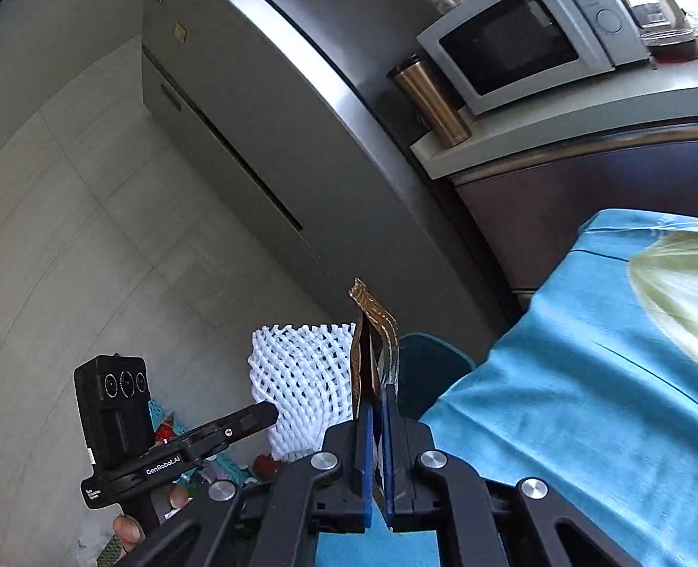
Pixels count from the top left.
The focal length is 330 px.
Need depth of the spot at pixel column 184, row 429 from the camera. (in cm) 108.7 cm
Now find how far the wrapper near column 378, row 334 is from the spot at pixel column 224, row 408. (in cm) 138.1 cm
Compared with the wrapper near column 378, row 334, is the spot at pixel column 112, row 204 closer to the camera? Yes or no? no
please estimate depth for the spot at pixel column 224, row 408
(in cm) 128.0 cm
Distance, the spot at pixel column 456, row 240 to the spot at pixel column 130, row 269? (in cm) 121.0 cm
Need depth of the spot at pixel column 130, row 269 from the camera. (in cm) 111.7 cm
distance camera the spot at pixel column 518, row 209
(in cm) 54.8 cm
